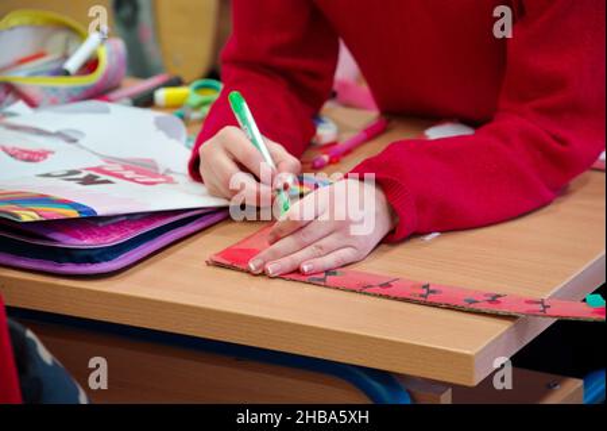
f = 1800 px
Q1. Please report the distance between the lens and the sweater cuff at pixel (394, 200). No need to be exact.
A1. About 6 feet from the camera.

